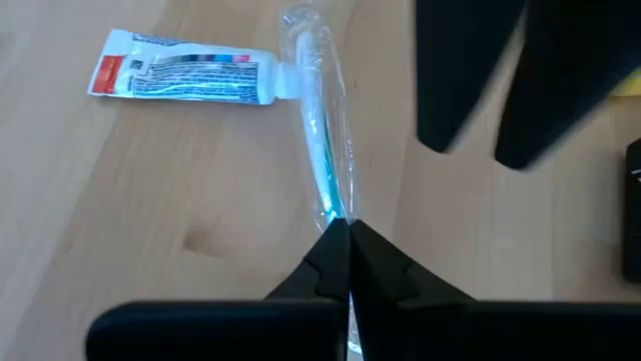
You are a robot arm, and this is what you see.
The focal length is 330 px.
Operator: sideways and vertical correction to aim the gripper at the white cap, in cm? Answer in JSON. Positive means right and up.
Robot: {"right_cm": -2.6, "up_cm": 4.4}
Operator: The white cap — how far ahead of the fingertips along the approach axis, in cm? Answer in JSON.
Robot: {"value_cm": 7.6}
